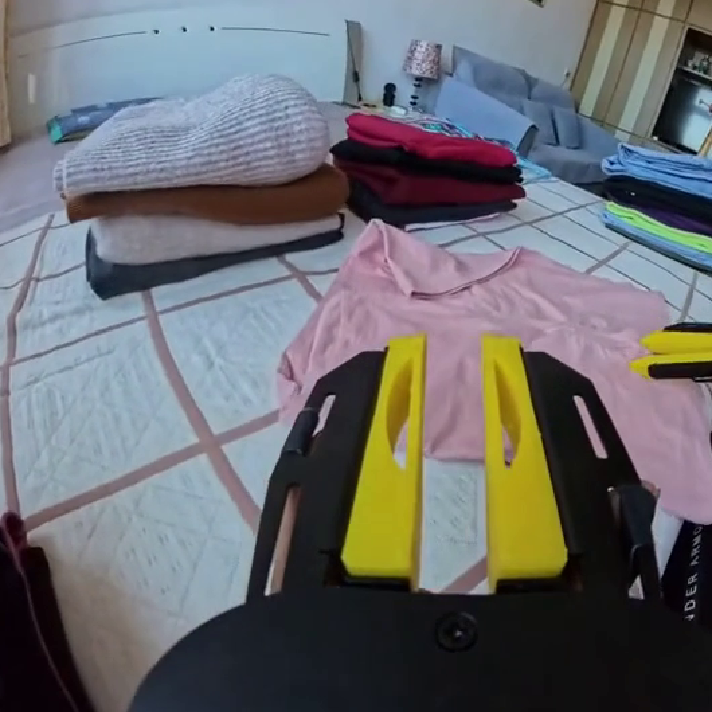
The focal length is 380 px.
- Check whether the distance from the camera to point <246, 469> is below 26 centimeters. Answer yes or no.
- No.
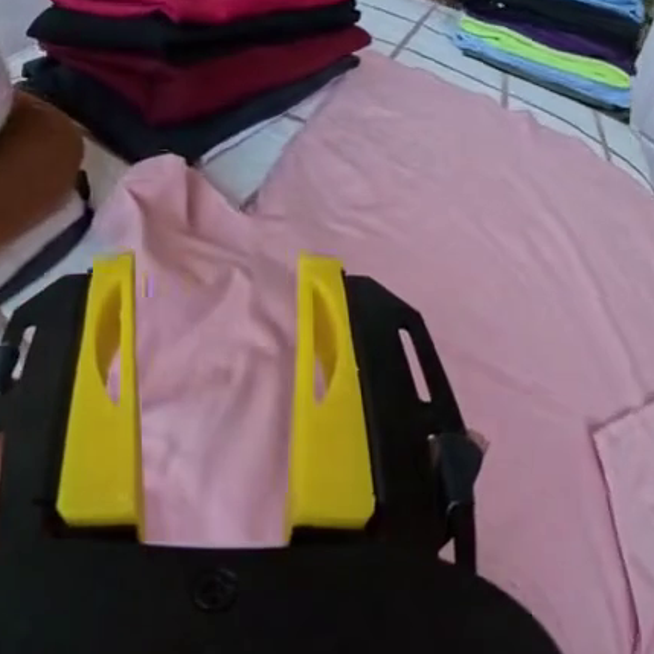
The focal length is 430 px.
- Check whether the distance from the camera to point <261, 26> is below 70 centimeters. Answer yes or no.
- Yes.
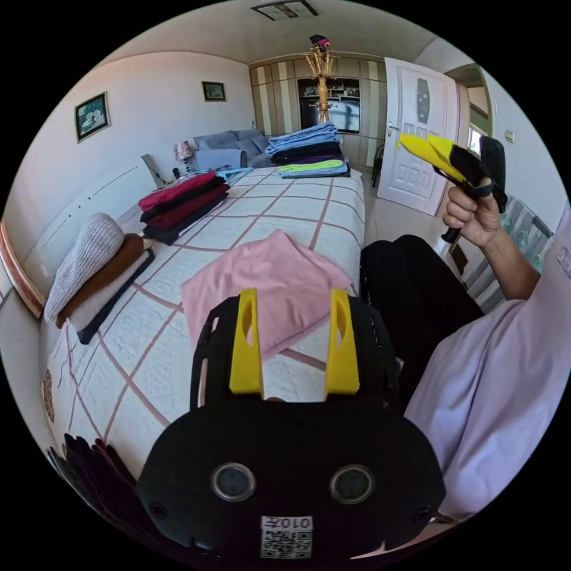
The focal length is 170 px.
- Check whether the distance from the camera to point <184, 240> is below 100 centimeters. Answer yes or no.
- Yes.
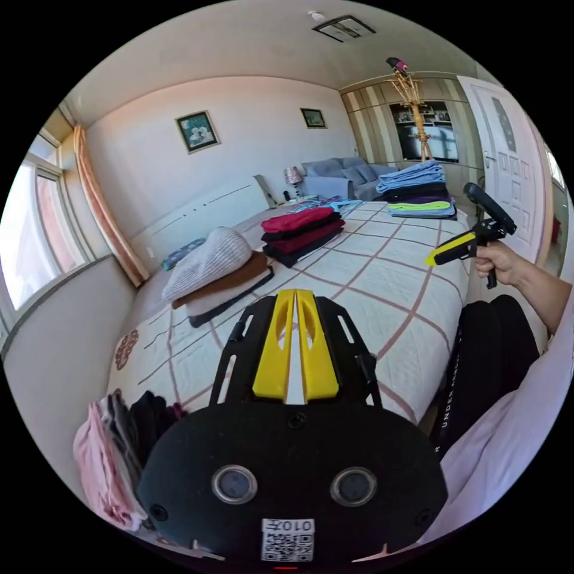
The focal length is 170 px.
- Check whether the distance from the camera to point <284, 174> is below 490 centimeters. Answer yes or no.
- Yes.
